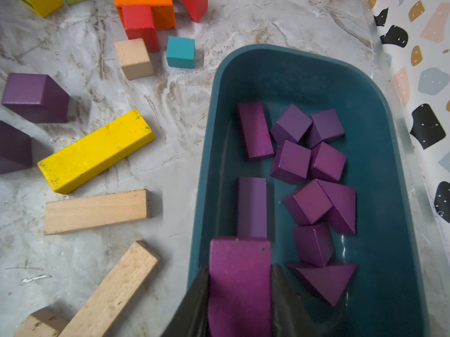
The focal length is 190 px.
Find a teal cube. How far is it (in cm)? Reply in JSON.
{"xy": [181, 46], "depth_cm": 21.5}
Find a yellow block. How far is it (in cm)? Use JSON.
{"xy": [80, 162], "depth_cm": 16.3}
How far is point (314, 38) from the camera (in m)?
0.28
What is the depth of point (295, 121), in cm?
19.4
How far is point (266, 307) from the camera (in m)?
0.08
